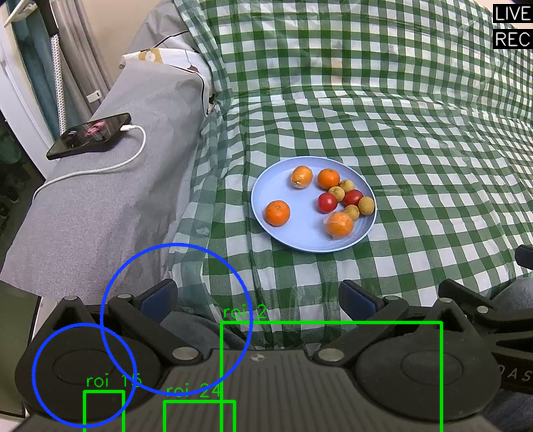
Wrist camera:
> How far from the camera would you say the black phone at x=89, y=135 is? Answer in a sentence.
The range from the camera to the black phone at x=89, y=135 is 0.284 meters.
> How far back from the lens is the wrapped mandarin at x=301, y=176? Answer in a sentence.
The depth of the wrapped mandarin at x=301, y=176 is 0.393 meters.
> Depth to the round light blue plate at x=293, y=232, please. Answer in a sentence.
The round light blue plate at x=293, y=232 has a depth from the camera of 0.357 meters.
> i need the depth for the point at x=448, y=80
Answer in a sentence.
The camera sees the point at x=448, y=80 at a depth of 0.526 meters.
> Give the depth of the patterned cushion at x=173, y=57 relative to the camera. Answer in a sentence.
The patterned cushion at x=173, y=57 has a depth from the camera of 0.507 meters.
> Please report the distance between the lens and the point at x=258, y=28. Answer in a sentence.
The camera is separated from the point at x=258, y=28 by 0.502 meters.
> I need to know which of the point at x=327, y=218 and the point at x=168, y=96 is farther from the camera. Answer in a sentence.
Looking at the point at x=327, y=218 and the point at x=168, y=96, the one further back is the point at x=168, y=96.
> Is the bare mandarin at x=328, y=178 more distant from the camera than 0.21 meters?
yes
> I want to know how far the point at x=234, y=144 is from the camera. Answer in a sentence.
Along the camera's viewing axis, the point at x=234, y=144 is 0.487 meters out.
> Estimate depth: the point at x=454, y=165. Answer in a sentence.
The scene depth at the point at x=454, y=165 is 0.420 meters.
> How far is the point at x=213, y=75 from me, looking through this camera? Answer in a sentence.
The camera is separated from the point at x=213, y=75 by 0.541 meters.
